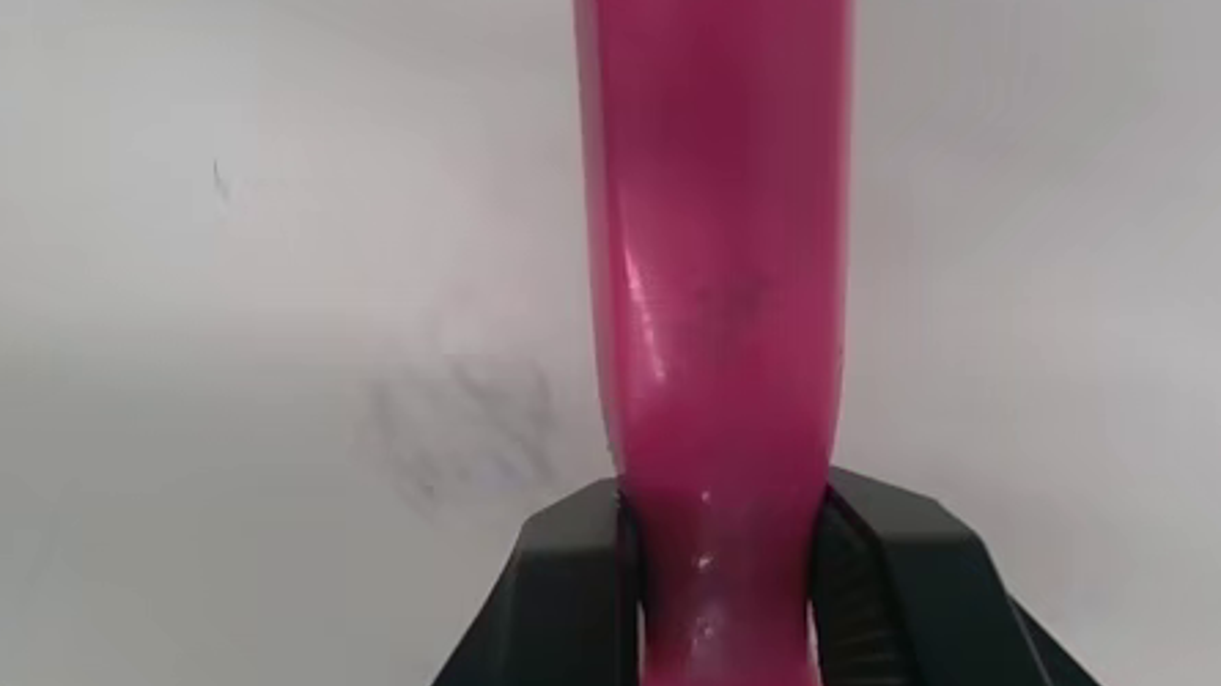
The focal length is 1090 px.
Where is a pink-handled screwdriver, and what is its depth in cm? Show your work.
Pixel: (703, 234)
Edges: (602, 397), (838, 397)
Apparent span = 838 - 602 = 236 px
Real span: about 1.9 cm
Depth = focal length * real span / apparent span = 1090 * 1.9 / 236 = 8.8 cm
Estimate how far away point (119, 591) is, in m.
0.136
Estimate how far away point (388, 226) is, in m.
0.129
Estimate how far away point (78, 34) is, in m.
0.125
